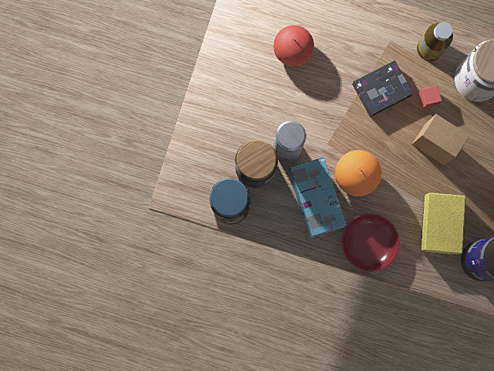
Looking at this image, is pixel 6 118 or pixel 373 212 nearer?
pixel 373 212

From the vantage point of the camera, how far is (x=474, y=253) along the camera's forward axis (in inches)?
57.52

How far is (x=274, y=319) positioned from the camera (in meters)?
2.367

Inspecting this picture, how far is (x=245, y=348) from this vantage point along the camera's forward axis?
235.8 centimetres

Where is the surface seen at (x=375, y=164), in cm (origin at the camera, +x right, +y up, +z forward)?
(23.1, 3.8, 150.4)

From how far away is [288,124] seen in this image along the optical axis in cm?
144.5

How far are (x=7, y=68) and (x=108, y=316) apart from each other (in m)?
0.785

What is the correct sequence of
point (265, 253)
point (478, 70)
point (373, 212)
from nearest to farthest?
point (478, 70)
point (373, 212)
point (265, 253)

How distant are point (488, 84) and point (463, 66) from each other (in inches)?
2.90

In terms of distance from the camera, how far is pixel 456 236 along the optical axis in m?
1.517

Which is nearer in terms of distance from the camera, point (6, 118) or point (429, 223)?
point (429, 223)

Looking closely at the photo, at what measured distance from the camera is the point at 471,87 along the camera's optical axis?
4.980ft

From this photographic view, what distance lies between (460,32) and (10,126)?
4.541 ft

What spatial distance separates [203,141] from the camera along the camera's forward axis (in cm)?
157.8

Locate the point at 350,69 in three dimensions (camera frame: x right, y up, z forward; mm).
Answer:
(197, 222, 1595)

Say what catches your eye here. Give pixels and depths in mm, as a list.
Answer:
- bottle (434, 41): 1505 mm
- box (441, 140): 1482 mm

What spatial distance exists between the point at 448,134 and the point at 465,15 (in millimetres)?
1113

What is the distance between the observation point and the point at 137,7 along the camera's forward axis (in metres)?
2.479
